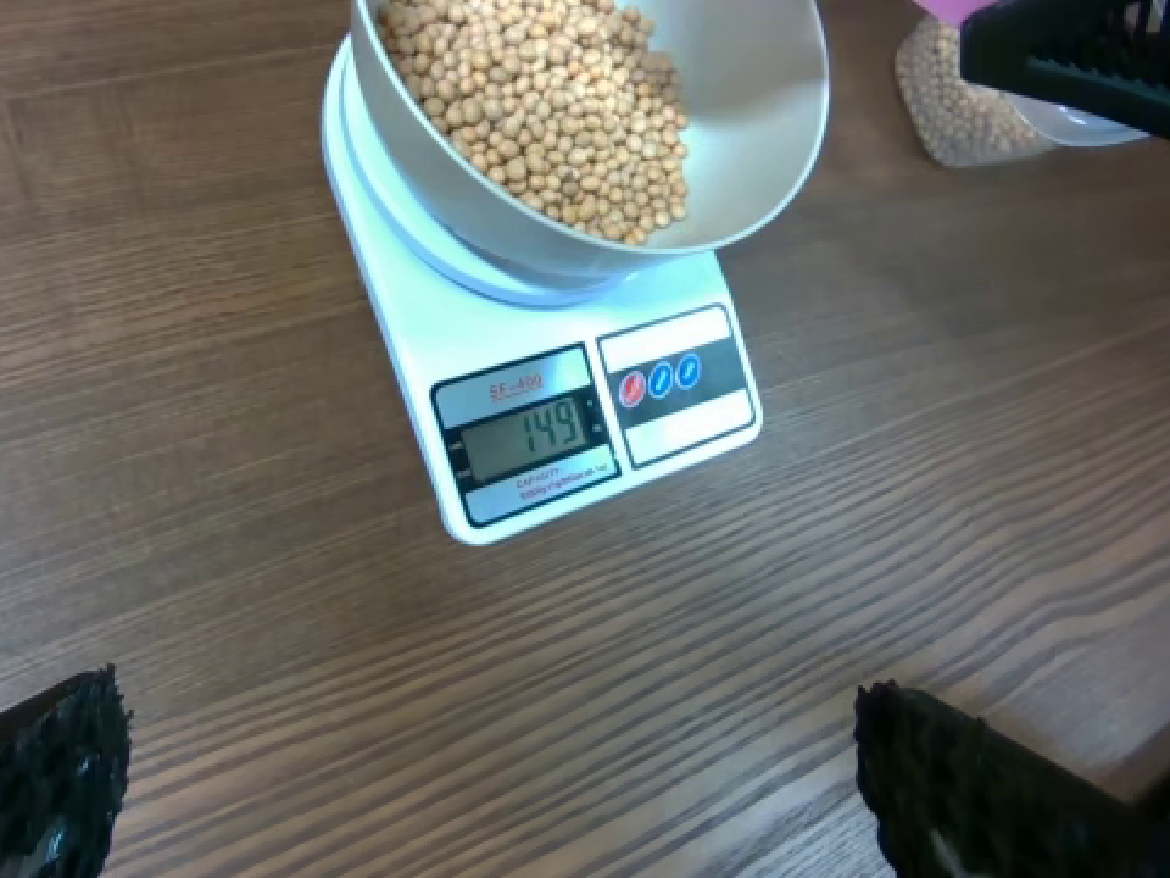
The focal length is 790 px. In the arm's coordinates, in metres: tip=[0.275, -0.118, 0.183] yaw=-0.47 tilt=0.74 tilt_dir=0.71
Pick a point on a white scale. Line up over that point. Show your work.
White scale: at (583, 398)
Spot straight below the gripper: (325, 649)
Offset right in the picture ≈ 0.093 m
Offset up in the picture ≈ 0.095 m
Picture right, in the arm's axes = (cos(yaw), sin(yaw)) = (cos(-0.47), sin(-0.47)) = (0.892, -0.453)
Picture up, in the arm's axes = (-sin(yaw), cos(yaw)) = (0.453, 0.892)
Move = offset right * picture right + offset up * picture up = 0.093 * (0.892, -0.453) + 0.095 * (0.453, 0.892) = (0.126, 0.043) m
Goal = tip + move = (0.275, -0.118) + (0.126, 0.043) = (0.401, -0.075) m
Length of the move = sqrt(0.126^2 + 0.043^2) = 0.133 m
Lined up to begin with (within 0.02 m)? 0.133 >= 0.02, so no
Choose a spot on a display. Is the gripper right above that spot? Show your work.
Display: at (535, 435)
Spot straight below the gripper: (325, 649)
Offset right in the picture ≈ 0.072 m
Offset up in the picture ≈ 0.079 m
Picture right, in the arm's axes = (cos(yaw), sin(yaw)) = (cos(-0.47), sin(-0.47)) = (0.892, -0.453)
Picture up, in the arm's axes = (-sin(yaw), cos(yaw)) = (0.453, 0.892)
Move = offset right * picture right + offset up * picture up = 0.072 * (0.892, -0.453) + 0.079 * (0.453, 0.892) = (0.100, 0.038) m
Goal = tip + move = (0.275, -0.118) + (0.100, 0.038) = (0.375, -0.080) m
Length of the move = sqrt(0.100^2 + 0.038^2) = 0.107 m
Lined up (within 0.02 m)? 0.107 >= 0.02, so no
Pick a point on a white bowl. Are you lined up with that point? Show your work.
White bowl: at (744, 45)
Spot straight below the gripper: (325, 649)
Offset right in the picture ≈ 0.135 m
Offset up in the picture ≈ 0.224 m
Picture right, in the arm's axes = (cos(yaw), sin(yaw)) = (cos(-0.47), sin(-0.47)) = (0.892, -0.453)
Picture up, in the arm's axes = (-sin(yaw), cos(yaw)) = (0.453, 0.892)
Move = offset right * picture right + offset up * picture up = 0.135 * (0.892, -0.453) + 0.224 * (0.453, 0.892) = (0.222, 0.139) m
Goal = tip + move = (0.275, -0.118) + (0.222, 0.139) = (0.497, 0.021) m
Length of the move = sqrt(0.222^2 + 0.139^2) = 0.262 m
Lined up (within 0.02 m)? 0.262 >= 0.02, so no
